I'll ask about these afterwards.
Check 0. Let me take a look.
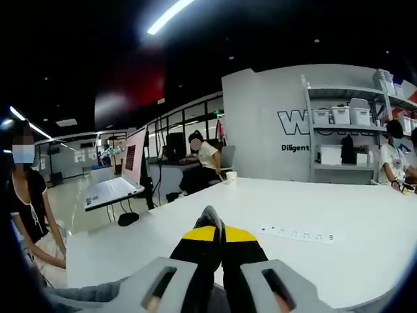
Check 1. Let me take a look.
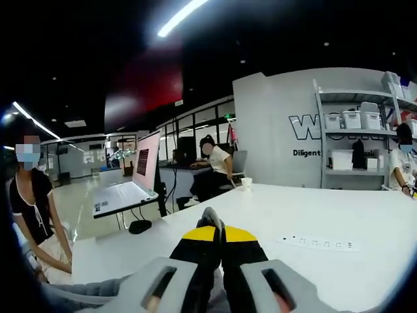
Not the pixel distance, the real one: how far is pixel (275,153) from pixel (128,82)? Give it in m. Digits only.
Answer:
2.53
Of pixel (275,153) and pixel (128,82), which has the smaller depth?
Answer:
pixel (128,82)
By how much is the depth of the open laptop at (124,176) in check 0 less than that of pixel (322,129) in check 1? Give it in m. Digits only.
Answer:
0.79
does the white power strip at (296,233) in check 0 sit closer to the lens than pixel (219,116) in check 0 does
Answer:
yes
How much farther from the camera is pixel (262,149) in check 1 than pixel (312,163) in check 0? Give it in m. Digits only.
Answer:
0.97
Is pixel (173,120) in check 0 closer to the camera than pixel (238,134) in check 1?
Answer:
no
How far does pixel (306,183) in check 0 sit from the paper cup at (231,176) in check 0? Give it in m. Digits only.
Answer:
0.52
